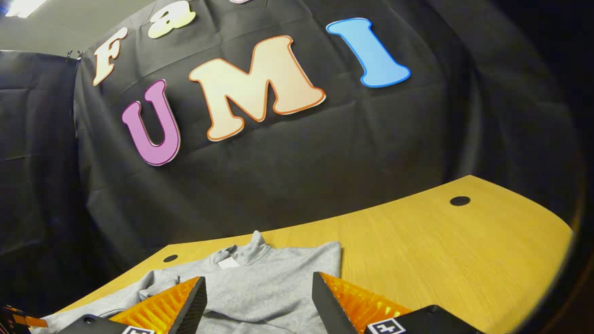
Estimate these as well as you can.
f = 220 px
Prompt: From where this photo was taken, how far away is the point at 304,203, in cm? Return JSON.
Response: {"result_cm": 64}

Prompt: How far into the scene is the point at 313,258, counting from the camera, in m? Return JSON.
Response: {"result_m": 0.38}

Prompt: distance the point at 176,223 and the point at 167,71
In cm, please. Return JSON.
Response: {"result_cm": 66}

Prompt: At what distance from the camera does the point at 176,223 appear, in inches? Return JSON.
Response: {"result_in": 28}

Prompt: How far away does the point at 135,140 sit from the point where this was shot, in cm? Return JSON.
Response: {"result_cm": 68}

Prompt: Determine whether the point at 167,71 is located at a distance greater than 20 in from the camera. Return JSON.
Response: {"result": true}

